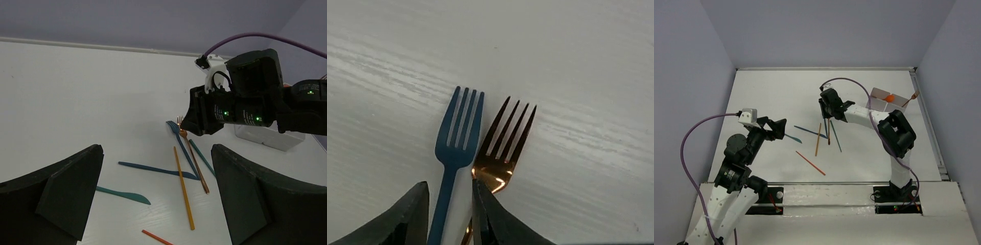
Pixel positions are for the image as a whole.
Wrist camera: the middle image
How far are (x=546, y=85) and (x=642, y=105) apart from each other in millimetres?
58

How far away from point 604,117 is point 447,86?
94 millimetres

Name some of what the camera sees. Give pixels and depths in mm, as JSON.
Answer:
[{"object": "blue fork", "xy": [457, 132], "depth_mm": 185}, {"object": "copper fork", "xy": [506, 149], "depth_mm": 192}]

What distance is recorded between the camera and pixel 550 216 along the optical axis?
19.7 cm

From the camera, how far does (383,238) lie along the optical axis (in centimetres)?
7.8

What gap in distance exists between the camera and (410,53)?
19.2 cm

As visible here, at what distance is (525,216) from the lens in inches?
7.71

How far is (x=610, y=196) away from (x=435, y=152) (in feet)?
0.35

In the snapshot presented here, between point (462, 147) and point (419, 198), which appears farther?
point (462, 147)

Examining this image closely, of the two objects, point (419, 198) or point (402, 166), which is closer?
point (419, 198)

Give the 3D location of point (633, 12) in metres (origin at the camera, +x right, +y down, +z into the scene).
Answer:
(0.081, -0.063, 0.197)

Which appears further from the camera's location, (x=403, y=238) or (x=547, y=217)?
(x=547, y=217)

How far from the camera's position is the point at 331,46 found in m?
0.19

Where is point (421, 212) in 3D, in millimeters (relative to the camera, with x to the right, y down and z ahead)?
(-26, 34, 118)

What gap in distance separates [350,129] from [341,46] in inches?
1.96

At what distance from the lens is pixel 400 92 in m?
0.19

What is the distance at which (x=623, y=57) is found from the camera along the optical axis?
0.20 m

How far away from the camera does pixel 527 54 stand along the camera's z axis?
19.5 centimetres
